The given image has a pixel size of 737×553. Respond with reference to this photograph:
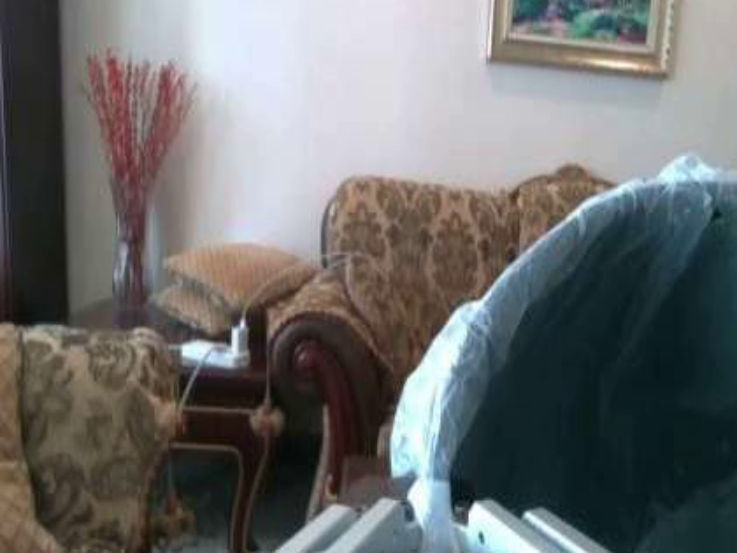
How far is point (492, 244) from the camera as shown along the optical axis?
2.248 metres

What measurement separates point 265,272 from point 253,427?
1.826ft

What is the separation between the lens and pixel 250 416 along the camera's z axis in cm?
170.4

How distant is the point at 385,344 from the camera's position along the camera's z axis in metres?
1.781

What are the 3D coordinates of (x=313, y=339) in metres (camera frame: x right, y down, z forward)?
(-0.158, 0.136, 1.655)

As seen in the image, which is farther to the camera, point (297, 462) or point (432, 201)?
point (432, 201)

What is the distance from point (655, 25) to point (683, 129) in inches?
14.39

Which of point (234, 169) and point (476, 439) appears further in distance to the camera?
point (234, 169)

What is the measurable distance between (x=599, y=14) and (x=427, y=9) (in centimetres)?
75.1

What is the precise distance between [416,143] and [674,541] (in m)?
2.325

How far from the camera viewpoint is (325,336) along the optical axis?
1.658 metres

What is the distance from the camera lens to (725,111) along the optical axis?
8.144 feet

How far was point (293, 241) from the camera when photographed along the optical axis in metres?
2.552

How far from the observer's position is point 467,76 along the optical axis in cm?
249.3

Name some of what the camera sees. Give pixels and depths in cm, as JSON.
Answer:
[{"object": "bin", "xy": [709, 402], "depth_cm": 23.7}]

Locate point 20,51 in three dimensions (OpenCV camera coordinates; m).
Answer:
(-1.295, -0.626, 2.210)

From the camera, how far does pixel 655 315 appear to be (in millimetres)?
231

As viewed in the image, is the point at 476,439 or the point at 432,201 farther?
the point at 432,201
